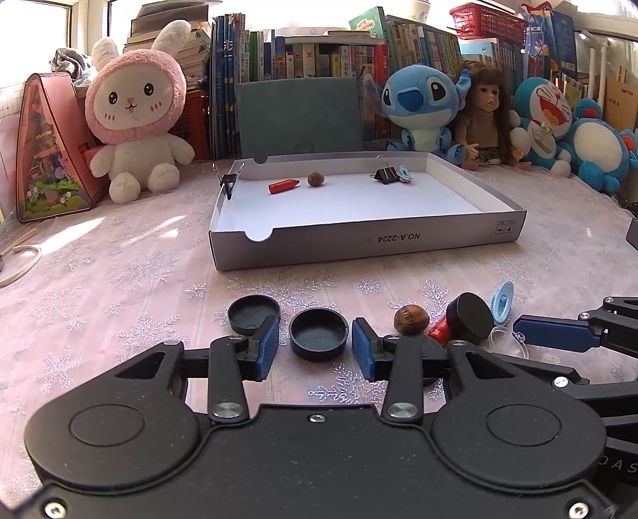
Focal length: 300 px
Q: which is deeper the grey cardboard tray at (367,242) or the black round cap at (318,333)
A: grey cardboard tray
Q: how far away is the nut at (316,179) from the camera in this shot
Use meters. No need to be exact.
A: 0.38
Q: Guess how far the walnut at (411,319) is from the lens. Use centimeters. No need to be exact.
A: 17
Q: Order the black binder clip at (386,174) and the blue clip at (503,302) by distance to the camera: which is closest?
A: blue clip
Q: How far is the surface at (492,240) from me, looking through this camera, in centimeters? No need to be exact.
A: 26
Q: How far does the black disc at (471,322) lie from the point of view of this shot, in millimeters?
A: 156
